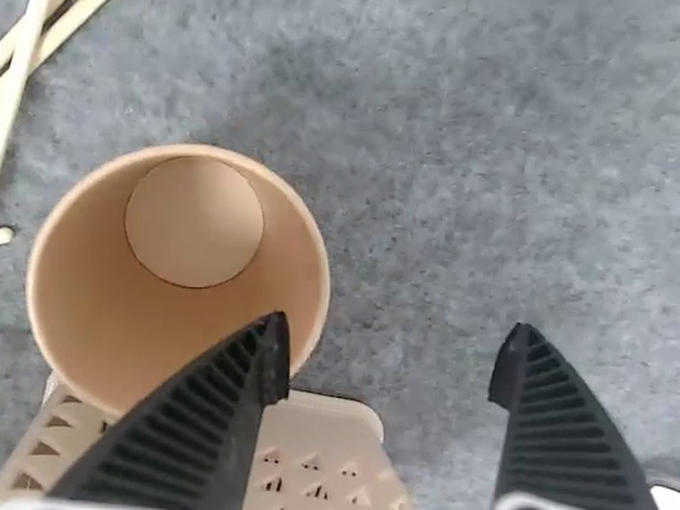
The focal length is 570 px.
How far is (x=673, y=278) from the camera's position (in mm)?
273

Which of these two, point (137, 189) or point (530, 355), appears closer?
point (530, 355)

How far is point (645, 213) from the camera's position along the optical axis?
0.858 feet

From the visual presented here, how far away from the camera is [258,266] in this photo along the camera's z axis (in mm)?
221

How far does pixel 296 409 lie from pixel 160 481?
16.0 centimetres

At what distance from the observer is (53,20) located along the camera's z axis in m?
0.20

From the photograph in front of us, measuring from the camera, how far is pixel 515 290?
25.8cm

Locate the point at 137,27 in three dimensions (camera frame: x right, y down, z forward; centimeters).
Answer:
(-7.3, -8.3, 20.5)

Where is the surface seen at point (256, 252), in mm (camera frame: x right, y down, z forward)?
(-34, -1, 229)

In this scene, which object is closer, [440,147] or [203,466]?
[203,466]

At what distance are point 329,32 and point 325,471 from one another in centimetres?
16.2

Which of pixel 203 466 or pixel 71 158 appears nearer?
pixel 203 466

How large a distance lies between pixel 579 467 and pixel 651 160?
0.21 metres

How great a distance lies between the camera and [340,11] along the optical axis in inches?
8.52

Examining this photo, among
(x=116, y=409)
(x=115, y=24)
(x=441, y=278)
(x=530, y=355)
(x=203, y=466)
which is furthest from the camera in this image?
(x=441, y=278)

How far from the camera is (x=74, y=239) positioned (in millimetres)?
166

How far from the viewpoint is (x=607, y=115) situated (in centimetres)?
24.7

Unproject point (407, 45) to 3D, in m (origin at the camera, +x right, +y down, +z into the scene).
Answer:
(0.027, -0.083, 0.224)

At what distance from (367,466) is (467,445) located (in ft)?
0.27

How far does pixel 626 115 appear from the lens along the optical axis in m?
0.25

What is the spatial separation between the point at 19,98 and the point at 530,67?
0.644 feet

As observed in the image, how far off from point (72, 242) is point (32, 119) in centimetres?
6.9

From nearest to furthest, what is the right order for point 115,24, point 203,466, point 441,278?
point 203,466
point 115,24
point 441,278
